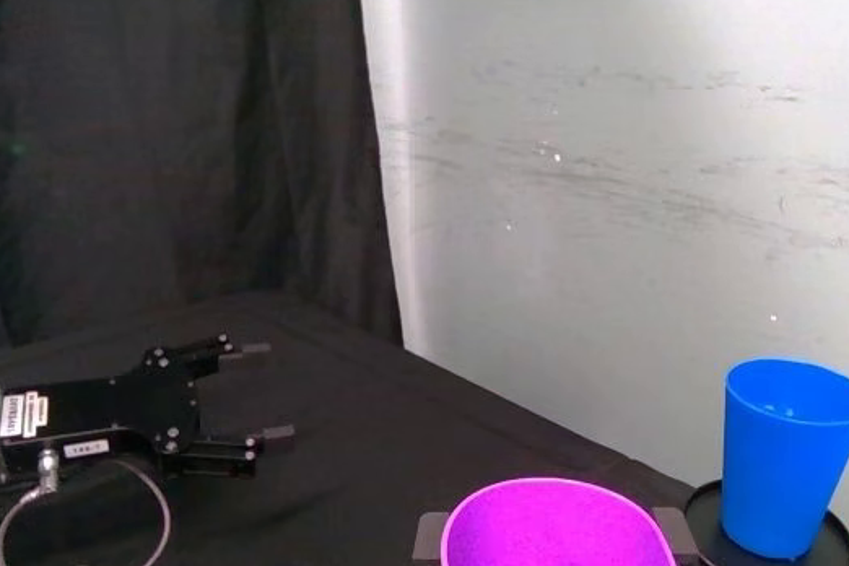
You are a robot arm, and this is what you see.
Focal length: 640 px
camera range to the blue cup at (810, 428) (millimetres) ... 266
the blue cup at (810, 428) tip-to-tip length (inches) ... 3.7
